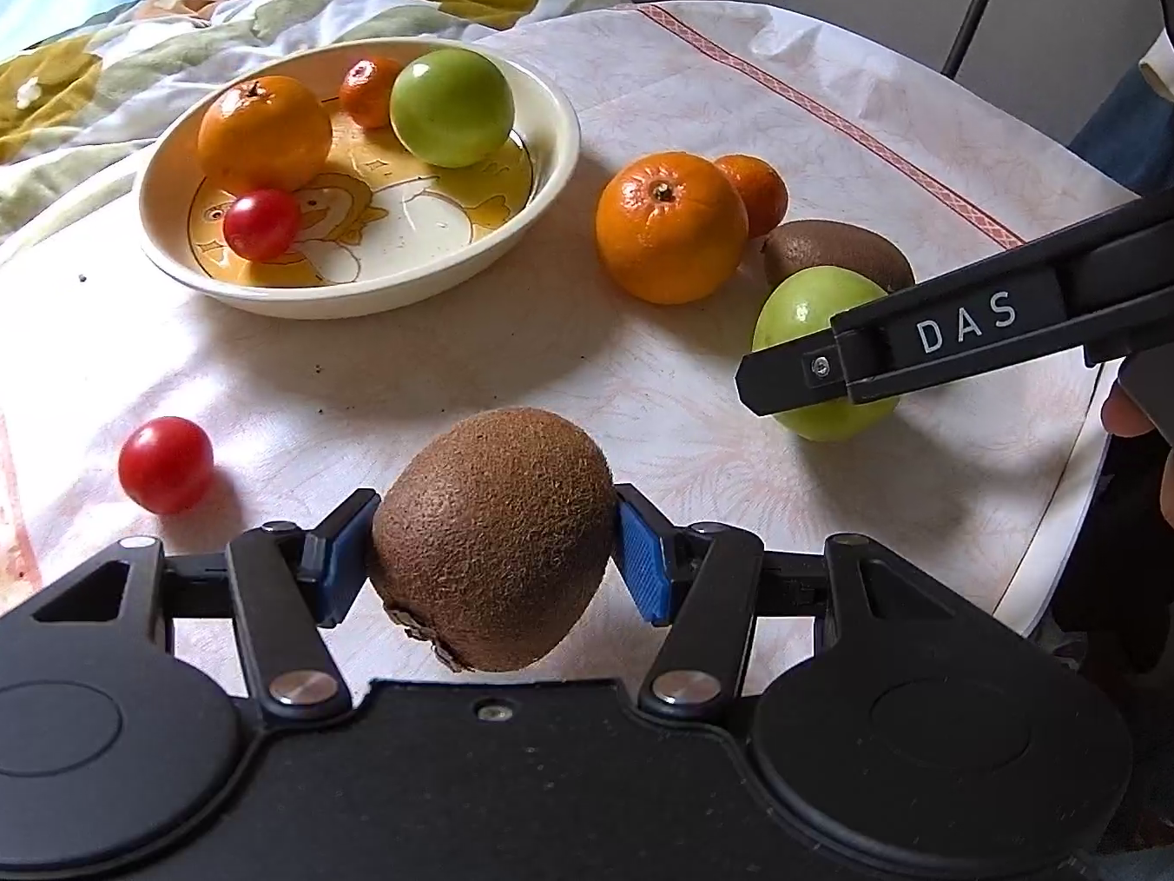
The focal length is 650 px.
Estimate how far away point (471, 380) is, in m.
0.23
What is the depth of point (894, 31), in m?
0.67
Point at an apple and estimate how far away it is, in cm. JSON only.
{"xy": [450, 102], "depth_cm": 26.2}
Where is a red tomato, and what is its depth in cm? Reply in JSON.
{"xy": [165, 459], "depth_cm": 18.6}
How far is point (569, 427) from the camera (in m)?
0.14
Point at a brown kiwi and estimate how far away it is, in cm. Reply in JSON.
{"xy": [493, 533], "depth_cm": 11.9}
